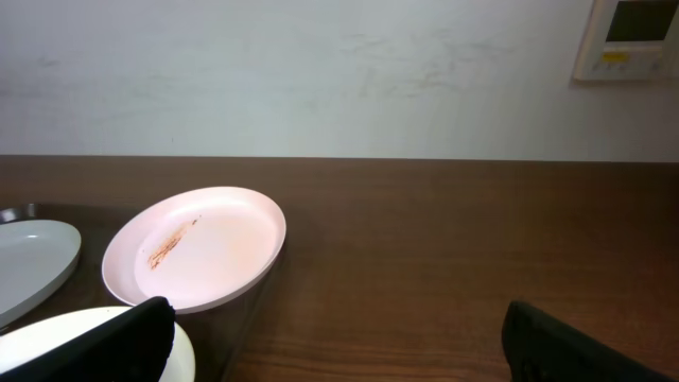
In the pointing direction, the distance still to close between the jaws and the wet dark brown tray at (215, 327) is 15.2 cm.
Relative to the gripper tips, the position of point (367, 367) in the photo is lower.
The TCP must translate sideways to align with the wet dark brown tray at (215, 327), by 10.7 cm left.
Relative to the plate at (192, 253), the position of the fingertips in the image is lower.
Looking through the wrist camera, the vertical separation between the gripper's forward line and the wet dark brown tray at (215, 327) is 16.5 cm down.
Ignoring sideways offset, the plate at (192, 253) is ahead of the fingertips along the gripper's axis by 24.7 cm.
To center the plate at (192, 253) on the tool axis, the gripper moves 16.2 cm left and 15.3 cm down.
